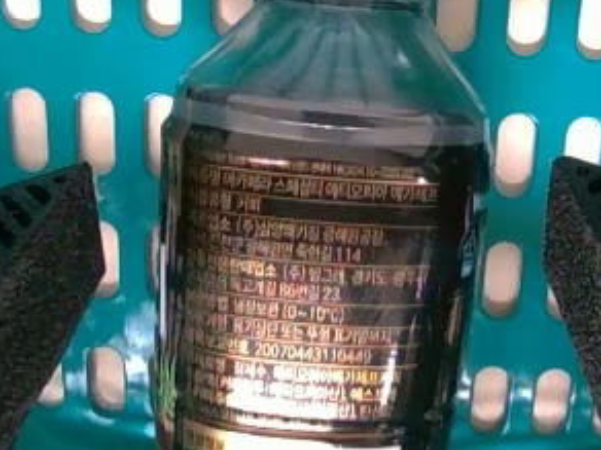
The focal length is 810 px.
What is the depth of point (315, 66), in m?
0.145
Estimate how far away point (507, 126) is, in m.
0.211
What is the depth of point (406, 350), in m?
0.153
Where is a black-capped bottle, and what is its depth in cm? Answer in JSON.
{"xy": [317, 364], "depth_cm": 15.0}
